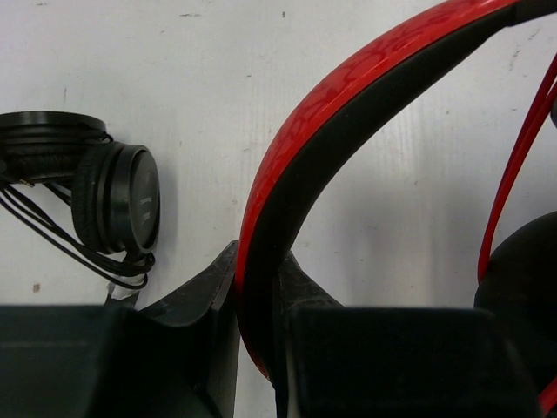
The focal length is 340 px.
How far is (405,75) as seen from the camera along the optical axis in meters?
0.077

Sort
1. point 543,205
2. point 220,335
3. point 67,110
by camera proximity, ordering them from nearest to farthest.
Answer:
point 220,335, point 543,205, point 67,110

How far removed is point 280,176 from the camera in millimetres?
88

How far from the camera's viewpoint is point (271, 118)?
0.786 ft

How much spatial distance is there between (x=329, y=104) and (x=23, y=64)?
283 mm

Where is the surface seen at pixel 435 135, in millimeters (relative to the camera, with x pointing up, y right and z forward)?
(52, 111, 230)

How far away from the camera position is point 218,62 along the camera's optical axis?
0.804 feet

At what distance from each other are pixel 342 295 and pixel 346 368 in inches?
8.17

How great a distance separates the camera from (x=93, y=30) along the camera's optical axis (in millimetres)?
255

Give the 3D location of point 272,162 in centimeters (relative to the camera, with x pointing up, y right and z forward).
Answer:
(1.3, 0.0, 9.1)

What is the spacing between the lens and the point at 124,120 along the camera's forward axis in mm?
248

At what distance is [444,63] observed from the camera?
0.254 ft

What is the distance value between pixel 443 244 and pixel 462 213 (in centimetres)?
2.4

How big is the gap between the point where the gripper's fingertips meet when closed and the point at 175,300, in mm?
69

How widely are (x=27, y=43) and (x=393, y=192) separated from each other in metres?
0.294

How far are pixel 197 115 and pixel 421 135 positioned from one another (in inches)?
6.17

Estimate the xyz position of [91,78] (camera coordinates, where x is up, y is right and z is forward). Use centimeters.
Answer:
(9.9, -13.4, 25.2)

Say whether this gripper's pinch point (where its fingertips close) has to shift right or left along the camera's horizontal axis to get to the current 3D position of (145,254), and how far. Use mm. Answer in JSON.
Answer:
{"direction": "left", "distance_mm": 73}

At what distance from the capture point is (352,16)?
0.784ft

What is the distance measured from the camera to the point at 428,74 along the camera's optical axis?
0.257 ft

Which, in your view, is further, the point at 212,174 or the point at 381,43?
the point at 212,174

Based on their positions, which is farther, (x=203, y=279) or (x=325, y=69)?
(x=325, y=69)

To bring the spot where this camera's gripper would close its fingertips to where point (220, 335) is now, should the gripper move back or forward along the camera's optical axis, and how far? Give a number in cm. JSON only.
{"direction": "back", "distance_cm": 6.9}

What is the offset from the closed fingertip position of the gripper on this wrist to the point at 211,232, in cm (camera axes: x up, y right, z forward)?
(0.2, -3.7, 8.9)

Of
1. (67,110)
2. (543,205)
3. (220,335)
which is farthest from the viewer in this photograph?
(67,110)

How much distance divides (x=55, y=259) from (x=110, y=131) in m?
0.101

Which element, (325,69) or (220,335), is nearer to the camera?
(220,335)
